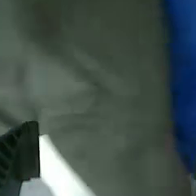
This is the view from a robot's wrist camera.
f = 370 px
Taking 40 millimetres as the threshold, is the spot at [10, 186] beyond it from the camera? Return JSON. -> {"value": true}
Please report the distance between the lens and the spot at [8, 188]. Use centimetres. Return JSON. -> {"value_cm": 10}
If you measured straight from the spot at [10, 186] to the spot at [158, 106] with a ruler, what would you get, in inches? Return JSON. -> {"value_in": 4}
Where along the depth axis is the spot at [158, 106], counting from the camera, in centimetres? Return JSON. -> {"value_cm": 18}
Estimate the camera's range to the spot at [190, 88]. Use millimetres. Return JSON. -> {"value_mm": 190}
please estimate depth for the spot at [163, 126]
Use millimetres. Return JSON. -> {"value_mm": 180}
